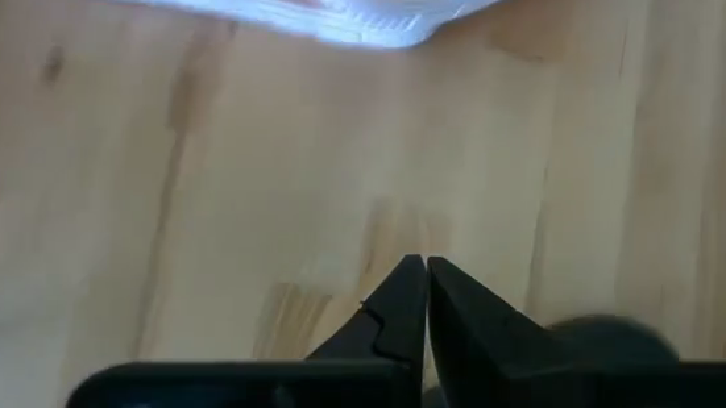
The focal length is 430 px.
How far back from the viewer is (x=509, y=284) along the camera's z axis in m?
0.205

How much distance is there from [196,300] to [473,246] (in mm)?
133

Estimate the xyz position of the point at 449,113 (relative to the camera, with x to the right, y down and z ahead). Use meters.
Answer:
(0.043, -0.045, 0.210)

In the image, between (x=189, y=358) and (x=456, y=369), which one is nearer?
(x=456, y=369)

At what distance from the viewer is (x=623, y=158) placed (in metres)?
0.209

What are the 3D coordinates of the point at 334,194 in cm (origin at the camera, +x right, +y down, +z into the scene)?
(-1.4, -0.5, 20.7)

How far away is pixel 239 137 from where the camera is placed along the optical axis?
0.208 metres

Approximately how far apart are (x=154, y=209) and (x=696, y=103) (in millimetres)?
278

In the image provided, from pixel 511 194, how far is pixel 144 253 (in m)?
0.178

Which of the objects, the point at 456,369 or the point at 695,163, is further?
the point at 695,163

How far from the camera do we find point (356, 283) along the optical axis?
20.4 centimetres

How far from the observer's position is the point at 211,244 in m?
0.205

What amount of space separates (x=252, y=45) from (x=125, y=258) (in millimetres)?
117

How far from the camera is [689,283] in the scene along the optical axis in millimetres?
206

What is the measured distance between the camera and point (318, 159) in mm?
207

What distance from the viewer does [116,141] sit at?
0.679ft

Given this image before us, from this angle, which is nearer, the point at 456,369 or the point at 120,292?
the point at 456,369

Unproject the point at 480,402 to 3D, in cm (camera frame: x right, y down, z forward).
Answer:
(1.8, 3.0, 6.4)

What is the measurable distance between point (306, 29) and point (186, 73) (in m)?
0.061

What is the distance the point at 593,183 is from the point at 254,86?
6.89 inches

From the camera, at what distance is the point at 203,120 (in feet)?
0.682
